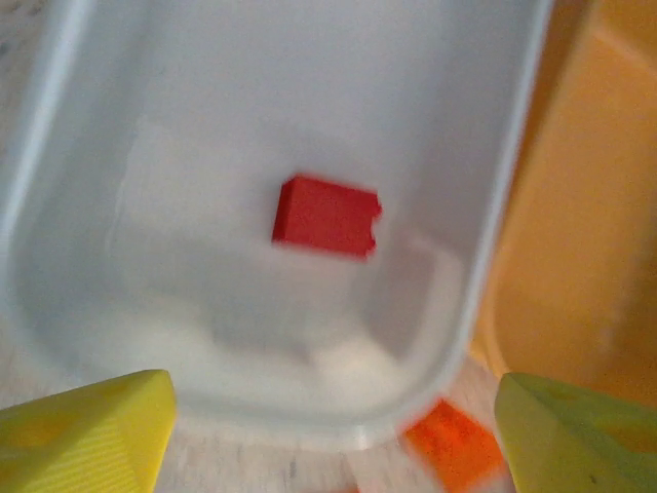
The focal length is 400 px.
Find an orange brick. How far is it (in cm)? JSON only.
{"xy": [458, 443], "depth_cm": 18.1}
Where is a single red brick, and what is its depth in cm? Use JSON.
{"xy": [325, 216], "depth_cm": 17.2}
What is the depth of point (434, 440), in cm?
18.7
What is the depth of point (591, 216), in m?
0.247
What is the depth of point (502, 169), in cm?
15.7
